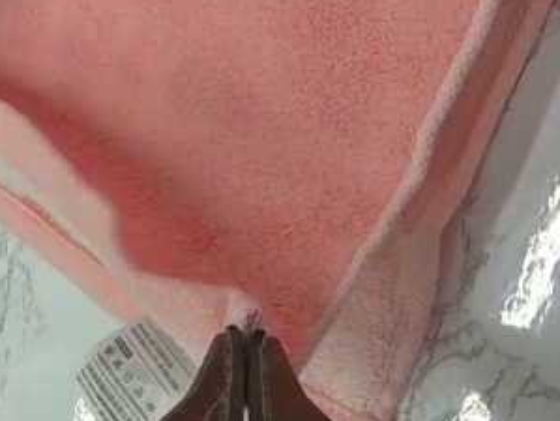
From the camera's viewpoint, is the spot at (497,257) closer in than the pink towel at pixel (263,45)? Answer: Yep.
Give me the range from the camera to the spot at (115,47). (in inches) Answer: About 9.8 in.
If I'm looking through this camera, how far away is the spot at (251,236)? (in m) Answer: About 0.200 m.
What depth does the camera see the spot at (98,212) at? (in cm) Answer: About 21.6 cm.
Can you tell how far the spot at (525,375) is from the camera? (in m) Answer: About 0.159 m.
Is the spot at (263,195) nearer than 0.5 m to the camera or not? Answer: Yep.
